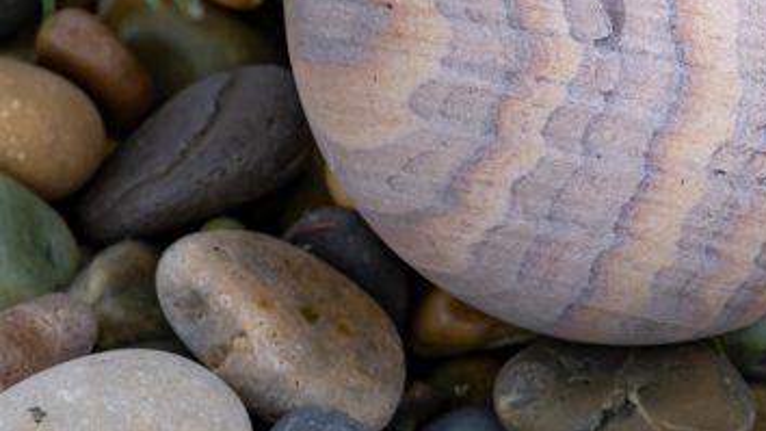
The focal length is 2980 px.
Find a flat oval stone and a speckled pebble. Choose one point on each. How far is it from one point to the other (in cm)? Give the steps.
Flat oval stone: at (624, 406), depth ≈ 75.2 cm
Speckled pebble: at (282, 325), depth ≈ 74.5 cm
Gap across the image ≈ 8.8 cm
Depth gap = 75.2 − 74.5 = 0.7 cm
Straight-line distance = √(gap across the image² + depth gap²) = √(8.8² + 0.7²) = 8.8 cm
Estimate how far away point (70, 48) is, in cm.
82.5
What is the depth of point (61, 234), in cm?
79.1
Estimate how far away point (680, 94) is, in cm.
68.6
